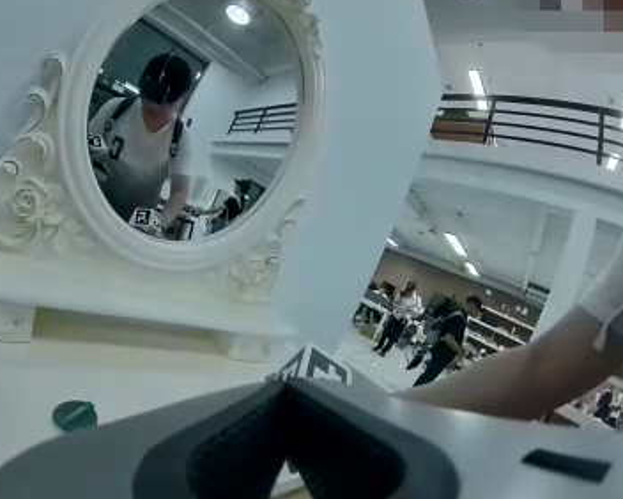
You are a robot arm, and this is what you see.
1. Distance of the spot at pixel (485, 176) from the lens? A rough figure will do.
Its depth is about 257 centimeters.
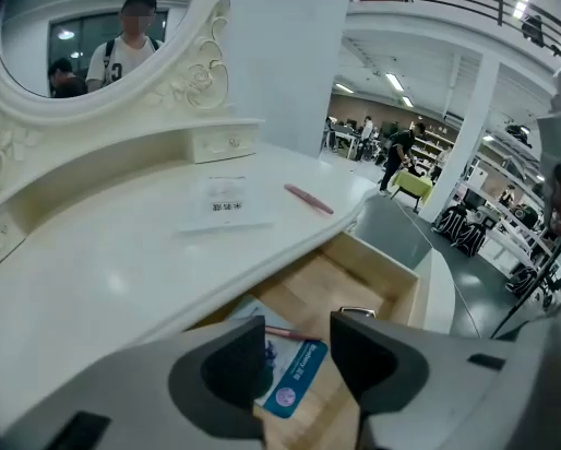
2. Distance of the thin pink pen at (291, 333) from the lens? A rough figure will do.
Its depth is about 21 centimeters.
